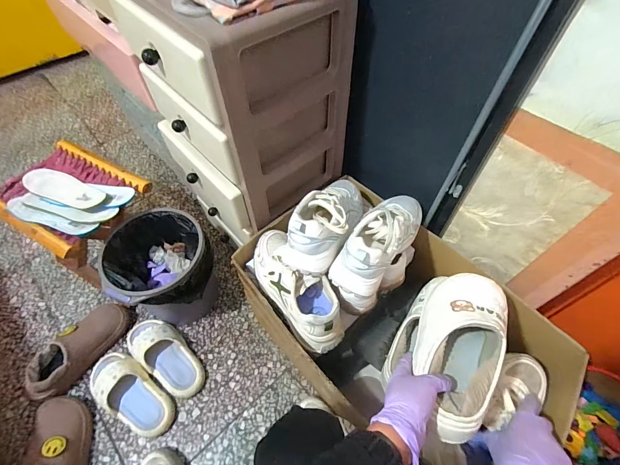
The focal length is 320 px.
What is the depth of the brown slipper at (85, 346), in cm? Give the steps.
Edges: (27, 396), (120, 304)
Physical size parallel to the image plane ≈ 32.8 cm
Size in pixels = √((120 - 27)² + (396 - 304)²) = 131 px
Distance from the camera = focal length · physical size / size in pixels = 320 · 32.8 / 131 = 80.1 cm
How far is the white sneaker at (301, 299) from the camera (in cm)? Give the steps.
Edges: (260, 236), (340, 342)
Physical size parallel to the image plane ≈ 25.0 cm
Size in pixels = √((340 - 260)² + (342 - 236)²) = 133 px
Distance from the camera = focal length · physical size / size in pixels = 320 · 25.0 / 133 = 60.2 cm
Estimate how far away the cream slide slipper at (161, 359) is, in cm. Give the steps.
Edges: (135, 324), (201, 389)
Physical size parallel to the image plane ≈ 23.0 cm
Size in pixels = √((201 - 135)² + (389 - 324)²) = 93 px
Distance from the camera = focal length · physical size / size in pixels = 320 · 23.0 / 93 = 79.1 cm
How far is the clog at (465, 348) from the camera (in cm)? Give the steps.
Edges: (484, 276), (443, 441)
Physical size parallel to the image plane ≈ 24.0 cm
Size in pixels = √((484 - 443)² + (441 - 276)²) = 170 px
Distance from the camera = focal length · physical size / size in pixels = 320 · 24.0 / 170 = 45.2 cm
